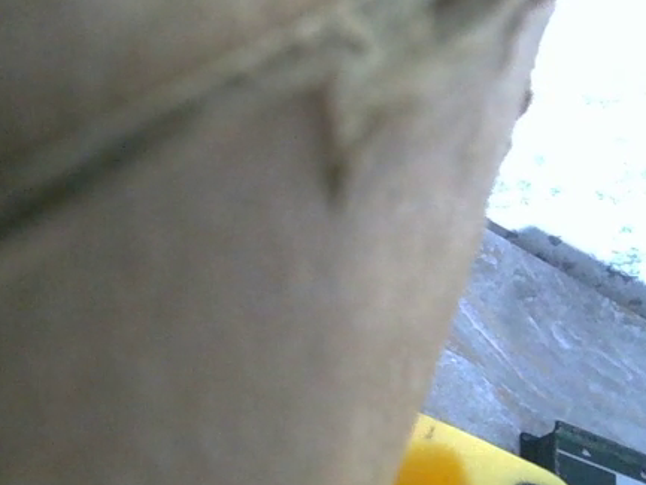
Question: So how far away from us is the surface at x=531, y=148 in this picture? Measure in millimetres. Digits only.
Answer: 441

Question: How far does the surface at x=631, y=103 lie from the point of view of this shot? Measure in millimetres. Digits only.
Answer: 384

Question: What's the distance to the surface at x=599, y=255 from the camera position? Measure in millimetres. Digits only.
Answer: 496

